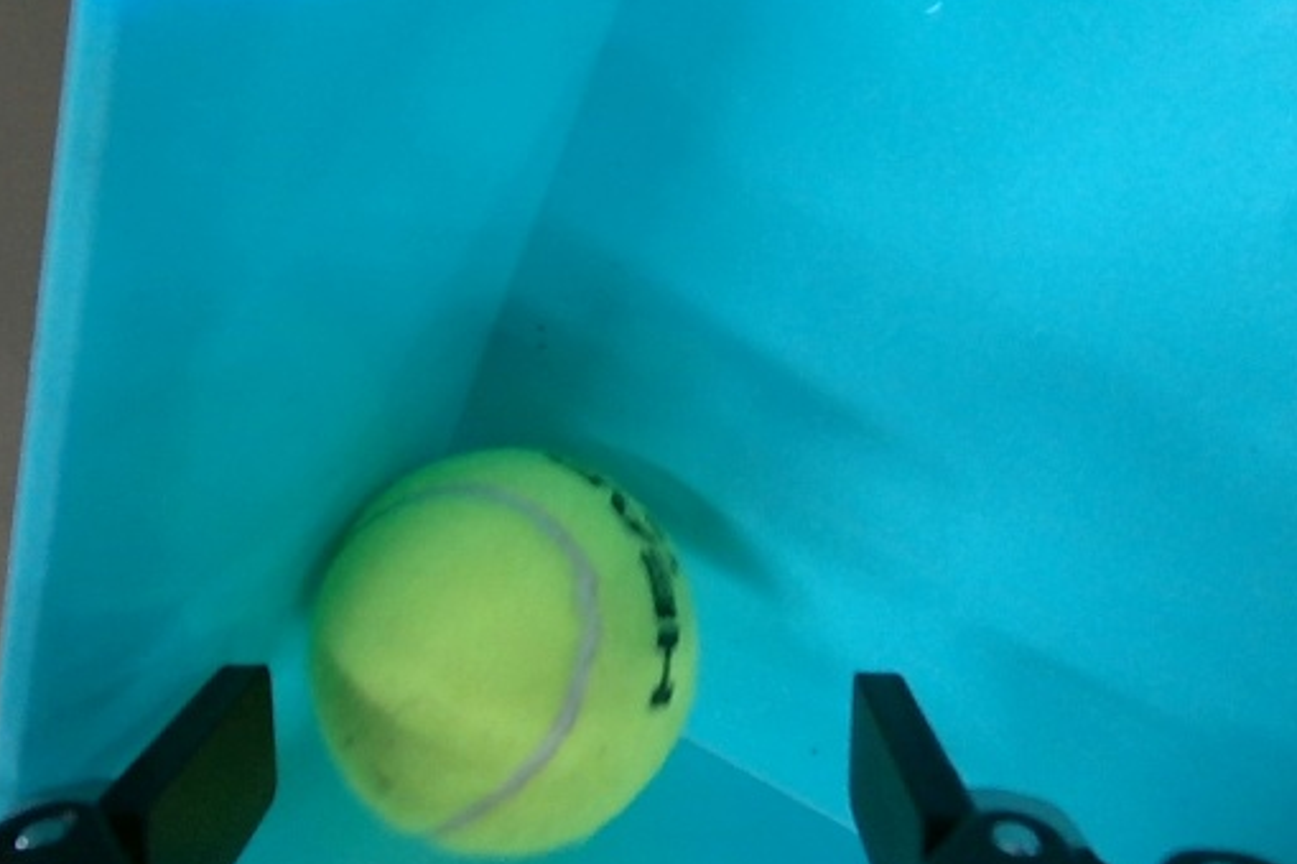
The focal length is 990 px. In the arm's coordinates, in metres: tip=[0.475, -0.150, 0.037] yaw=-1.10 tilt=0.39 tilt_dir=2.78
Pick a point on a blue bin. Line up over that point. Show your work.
Blue bin: pixel (888, 138)
Going straight down, the gripper lands at: (570, 694)
Offset right in the image ≈ 0.043 m
Offset up in the image ≈ 0.087 m
Image right, in the arm's axes = (cos(yaw), sin(yaw)) = (cos(-1.10), sin(-1.10)) = (0.454, -0.891)
Image up, in the arm's axes = (-sin(yaw), cos(yaw)) = (0.891, 0.454)
Move = offset right * image right + offset up * image up = 0.043 * (0.454, -0.891) + 0.087 * (0.891, 0.454) = (0.097, 0.001) m
Target = tip + move = (0.475, -0.150) + (0.097, 0.001) = (0.572, -0.149) m
Distance to move = sqrt(0.097^2 + 0.001^2) = 0.097 m
Lined up already (within 0.02 m)? 0.097 >= 0.02, so no
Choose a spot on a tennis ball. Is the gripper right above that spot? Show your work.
Tennis ball: pixel (503, 618)
Going straight down, the gripper lands at: (570, 694)
Offset right in the image ≈ -0.005 m
Offset up in the image ≈ 0.023 m
Image right, in the arm's axes = (cos(yaw), sin(yaw)) = (cos(-1.10), sin(-1.10)) = (0.454, -0.891)
Image up, in the arm's axes = (-sin(yaw), cos(yaw)) = (0.891, 0.454)
Move = offset right * image right + offset up * image up = -0.005 * (0.454, -0.891) + 0.023 * (0.891, 0.454) = (0.018, 0.015) m
Target = tip + move = (0.475, -0.150) + (0.018, 0.015) = (0.493, -0.135) m
Distance to move = sqrt(0.018^2 + 0.015^2) = 0.023 m
Lined up (within 0.02 m)? 0.023 >= 0.02, so no
